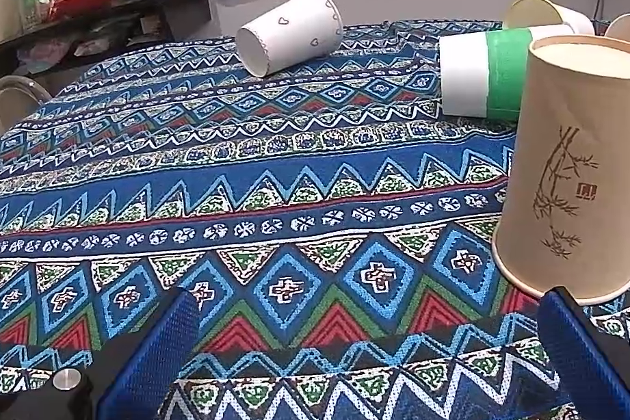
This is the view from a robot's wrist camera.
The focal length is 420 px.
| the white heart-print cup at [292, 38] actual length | 109 mm |
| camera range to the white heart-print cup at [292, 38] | 380 mm |
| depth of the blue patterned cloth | 213 mm |
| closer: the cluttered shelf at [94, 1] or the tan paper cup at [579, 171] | The tan paper cup |
